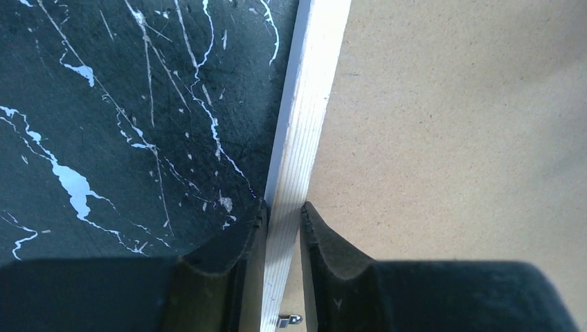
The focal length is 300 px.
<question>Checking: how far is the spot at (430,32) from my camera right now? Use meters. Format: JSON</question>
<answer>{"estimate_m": 0.131}</answer>
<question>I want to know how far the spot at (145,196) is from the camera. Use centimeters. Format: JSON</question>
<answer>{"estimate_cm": 14.4}</answer>
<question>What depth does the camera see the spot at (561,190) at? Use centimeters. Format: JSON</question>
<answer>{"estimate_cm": 18.7}</answer>
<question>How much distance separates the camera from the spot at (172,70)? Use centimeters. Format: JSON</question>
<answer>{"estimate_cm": 12.4}</answer>
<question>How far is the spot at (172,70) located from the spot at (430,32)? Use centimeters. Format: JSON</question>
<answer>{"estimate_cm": 11.3}</answer>
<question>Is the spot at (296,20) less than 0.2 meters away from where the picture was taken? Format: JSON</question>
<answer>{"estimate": true}</answer>
